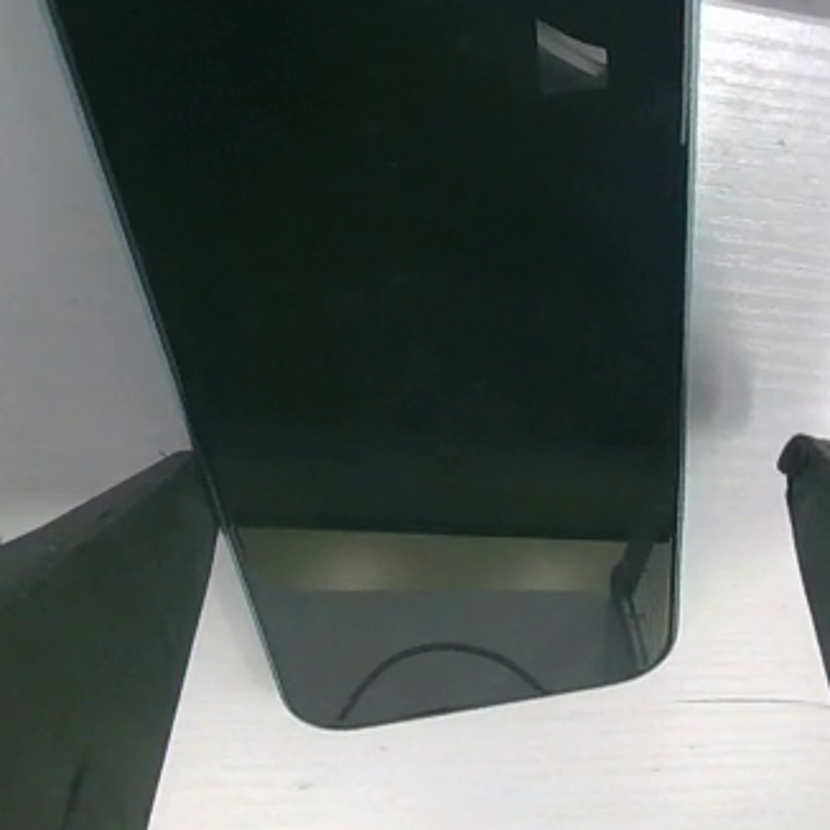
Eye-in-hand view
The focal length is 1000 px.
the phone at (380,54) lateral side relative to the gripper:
Left.
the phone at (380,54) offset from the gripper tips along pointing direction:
1.3 cm.
